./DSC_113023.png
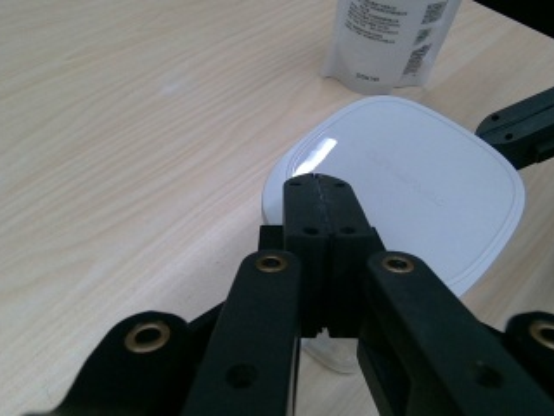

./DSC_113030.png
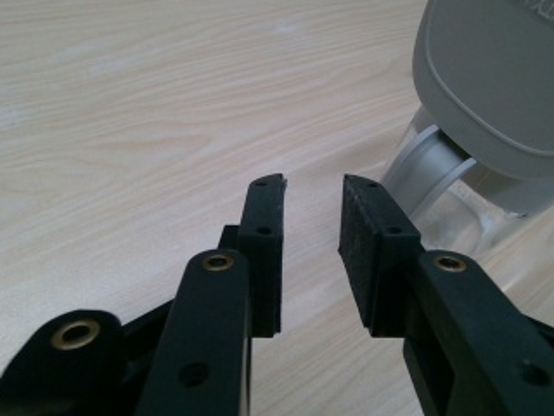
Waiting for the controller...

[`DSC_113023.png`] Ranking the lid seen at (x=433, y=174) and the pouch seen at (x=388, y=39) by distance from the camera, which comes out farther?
The pouch is the more distant one.
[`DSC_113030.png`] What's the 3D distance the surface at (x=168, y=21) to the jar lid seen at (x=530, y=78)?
It comes to 11.6 inches.
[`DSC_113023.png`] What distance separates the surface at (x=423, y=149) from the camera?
It's roughly 5.0 inches from the lens.
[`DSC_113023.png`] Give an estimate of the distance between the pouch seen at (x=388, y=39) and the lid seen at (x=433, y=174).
It's about 8.0 inches.
